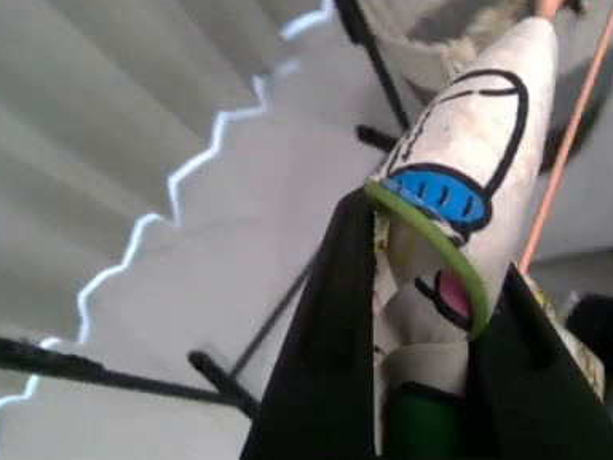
Query: What's the depth to the surface at (439, 72)?
Result: The depth of the surface at (439, 72) is 2.8ft.
Query: Depth to the surface at (296, 136), please.
Result: The surface at (296, 136) has a depth from the camera of 4.9ft.
Query: Please report the distance between the lens and the surface at (94, 307).
Result: Measured from the camera, the surface at (94, 307) is 4.9ft away.
Query: Work out how far the surface at (289, 155) is from the surface at (177, 273).
Result: The estimated distance from the surface at (177, 273) to the surface at (289, 155) is 1.5ft.
Query: Looking at this photo, what's the depth of the surface at (289, 155)?
Result: The depth of the surface at (289, 155) is 4.8ft.
Query: What's the distance to the surface at (177, 273) from the camera position?
Result: From the look of it, the surface at (177, 273) is 4.8ft from the camera.
Query: The surface at (110, 139) from the surface at (23, 401), distance?
Result: The actual distance between the surface at (110, 139) and the surface at (23, 401) is close to 2.5ft.
